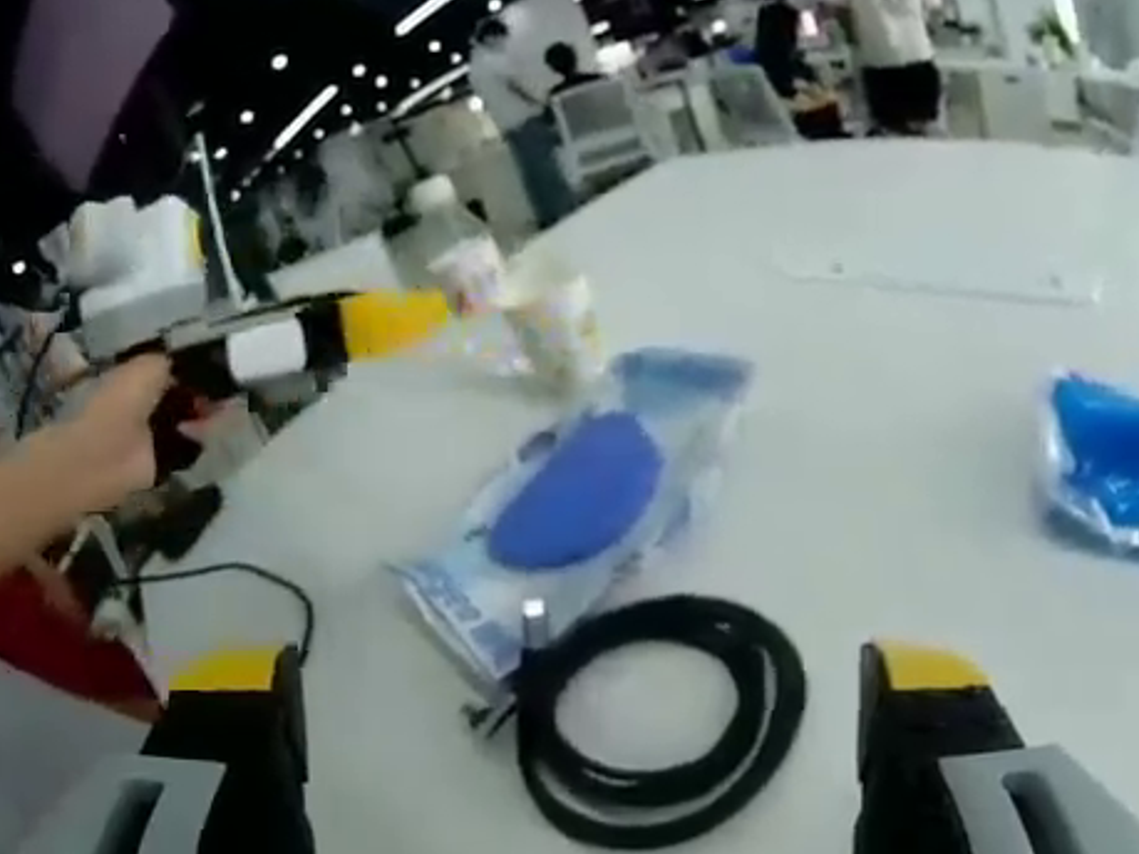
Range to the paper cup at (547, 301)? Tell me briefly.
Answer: The paper cup at (547, 301) sits 34.3 cm from the camera.
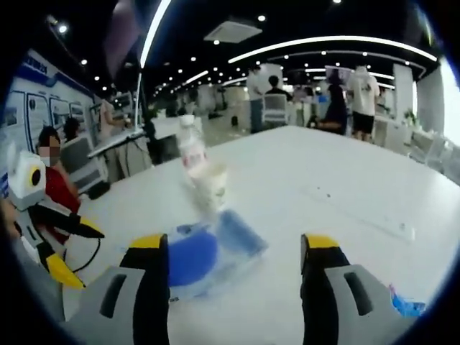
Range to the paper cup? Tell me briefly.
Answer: The paper cup sits 25.6 cm from the camera.
